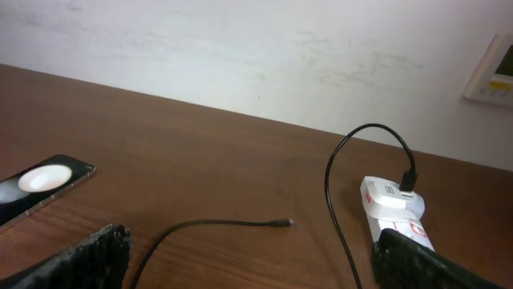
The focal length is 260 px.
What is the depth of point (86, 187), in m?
0.344
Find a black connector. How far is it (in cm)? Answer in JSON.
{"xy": [410, 176], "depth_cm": 32.9}
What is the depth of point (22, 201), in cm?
30.2
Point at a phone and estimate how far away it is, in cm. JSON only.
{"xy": [29, 189], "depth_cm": 31.7}
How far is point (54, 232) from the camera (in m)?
0.278
